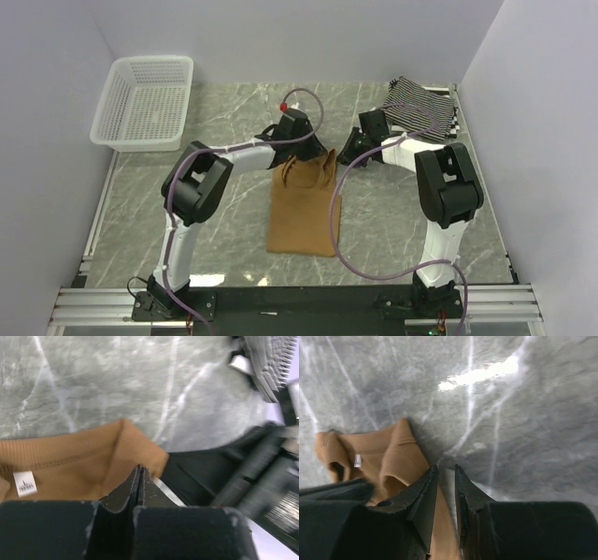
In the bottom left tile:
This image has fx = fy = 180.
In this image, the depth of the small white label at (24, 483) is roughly 12.4 cm.
